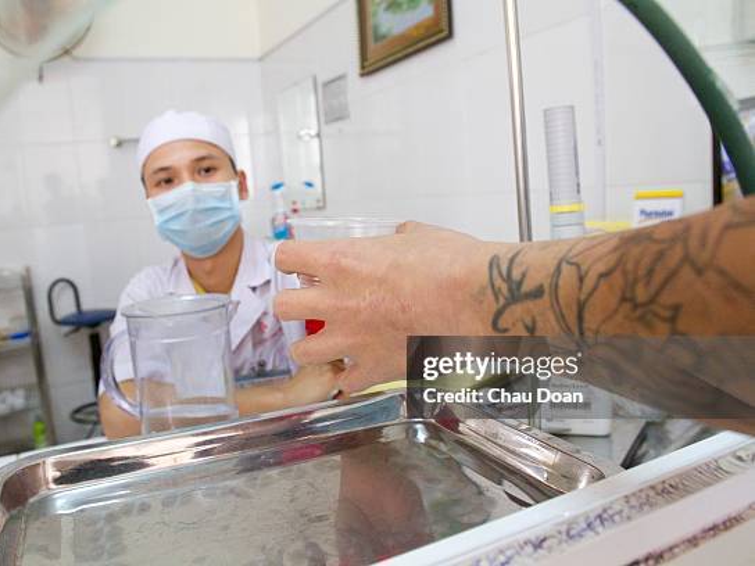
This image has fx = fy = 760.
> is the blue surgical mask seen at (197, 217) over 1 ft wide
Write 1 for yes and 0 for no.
0
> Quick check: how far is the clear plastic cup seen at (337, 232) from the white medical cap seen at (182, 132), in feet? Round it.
About 2 ft
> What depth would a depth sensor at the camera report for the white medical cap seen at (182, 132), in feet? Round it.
About 4 ft
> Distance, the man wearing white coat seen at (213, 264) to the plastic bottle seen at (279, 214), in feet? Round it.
About 3 ft
